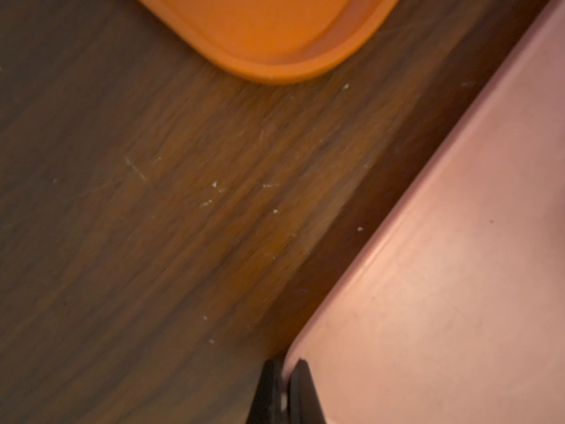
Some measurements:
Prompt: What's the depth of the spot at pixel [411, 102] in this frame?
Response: It's 7.4 centimetres away.

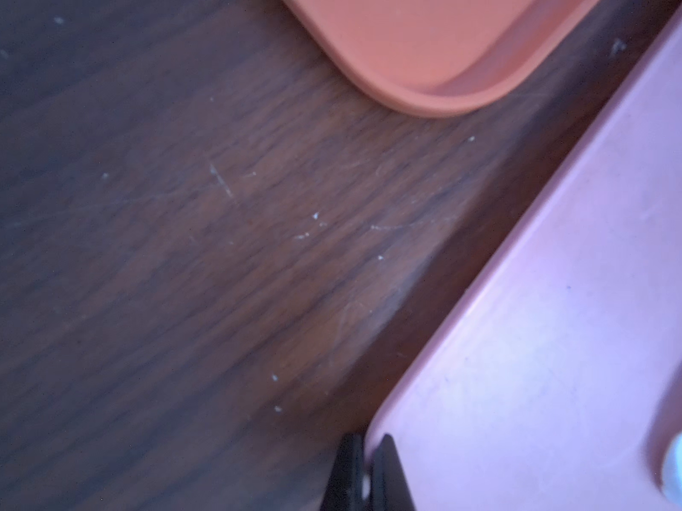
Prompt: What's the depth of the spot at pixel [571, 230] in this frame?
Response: It's 8.8 centimetres away.

